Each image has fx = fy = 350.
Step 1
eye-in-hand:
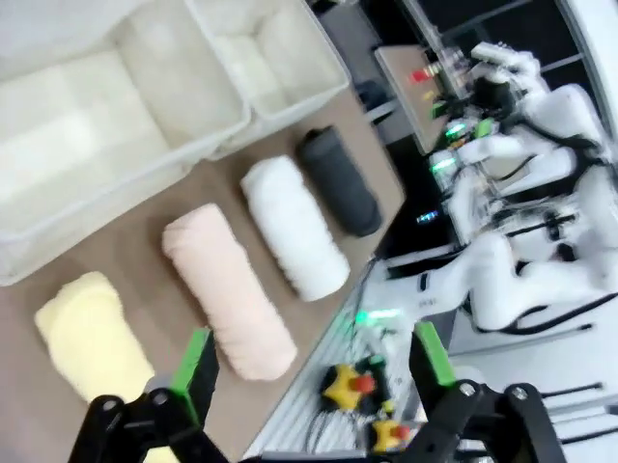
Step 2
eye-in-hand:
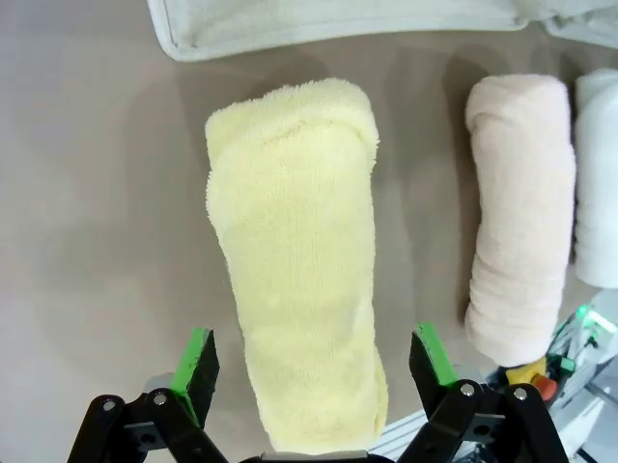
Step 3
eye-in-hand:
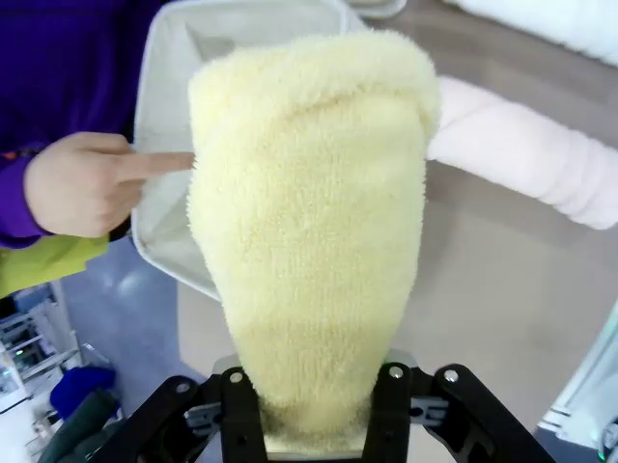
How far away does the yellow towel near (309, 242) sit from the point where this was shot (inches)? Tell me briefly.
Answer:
3.4 inches.
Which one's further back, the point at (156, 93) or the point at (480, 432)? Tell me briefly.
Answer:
The point at (156, 93) is the farther one.
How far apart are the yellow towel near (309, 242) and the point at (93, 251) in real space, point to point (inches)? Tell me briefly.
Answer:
roughly 73.8 inches
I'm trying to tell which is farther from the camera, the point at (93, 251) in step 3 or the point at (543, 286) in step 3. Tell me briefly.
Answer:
The point at (93, 251) in step 3 sits farther back.
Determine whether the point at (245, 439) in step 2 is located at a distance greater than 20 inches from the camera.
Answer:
no
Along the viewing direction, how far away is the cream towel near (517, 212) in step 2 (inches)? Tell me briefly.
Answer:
7.7 inches, roughly.
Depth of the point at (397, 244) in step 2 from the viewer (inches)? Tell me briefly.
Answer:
9.3 inches or so.
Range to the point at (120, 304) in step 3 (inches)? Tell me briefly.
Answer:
Roughly 81.2 inches from the viewpoint.
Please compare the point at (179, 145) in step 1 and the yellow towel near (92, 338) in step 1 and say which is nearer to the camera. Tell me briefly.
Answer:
The closer one is the yellow towel near (92, 338) in step 1.
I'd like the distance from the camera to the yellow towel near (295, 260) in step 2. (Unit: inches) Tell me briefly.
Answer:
5.8 inches, roughly.
